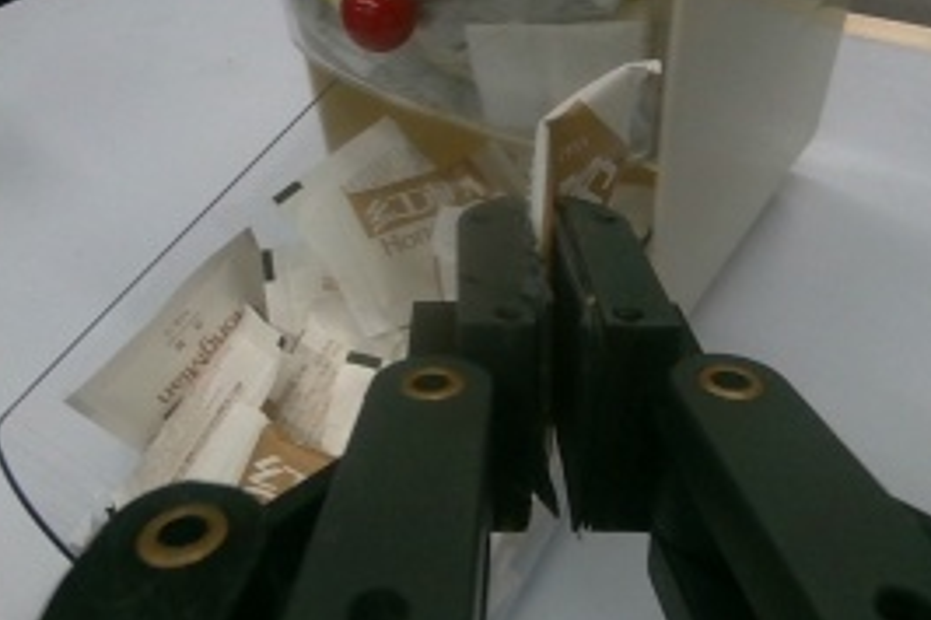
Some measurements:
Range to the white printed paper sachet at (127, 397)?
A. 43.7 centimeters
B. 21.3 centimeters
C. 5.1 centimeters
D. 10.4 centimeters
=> B. 21.3 centimeters
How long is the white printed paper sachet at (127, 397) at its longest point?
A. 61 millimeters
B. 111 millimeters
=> A. 61 millimeters
